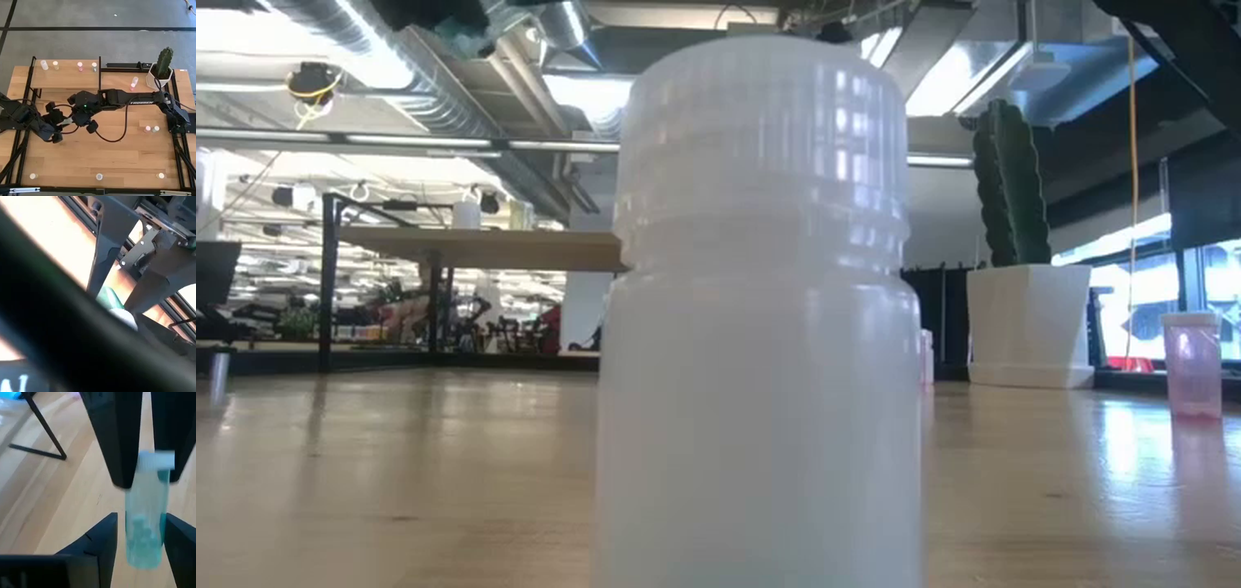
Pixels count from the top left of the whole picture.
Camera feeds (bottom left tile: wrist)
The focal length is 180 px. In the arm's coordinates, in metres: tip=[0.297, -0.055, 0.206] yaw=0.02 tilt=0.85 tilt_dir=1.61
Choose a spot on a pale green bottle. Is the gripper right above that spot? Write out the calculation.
Pale green bottle: pixel (145, 526)
Going straight down, the gripper lands at: (140, 522)
Error right in the image: about 0.001 m
Error up in the image: about -0.007 m
Image right, in the arm's axes = (cos(yaw), sin(yaw)) = (cos(0.02), sin(0.02)) = (1.000, 0.020)
Image up, in the arm's axes = (-sin(yaw), cos(yaw)) = (-0.020, 1.000)
Move = error right * image right + error up * image up = 0.001 * (1.000, 0.020) + (-0.007) * (-0.020, 1.000) = (0.001, -0.007) m
New position = tip + move = (0.297, -0.055) + (0.001, -0.007) = (0.298, -0.062) m
Length of the move = sqrt(0.001^2 + (-0.007)^2) = 0.007 m
Lined up (within 0.02 m)? 0.007 < 0.02, so yes
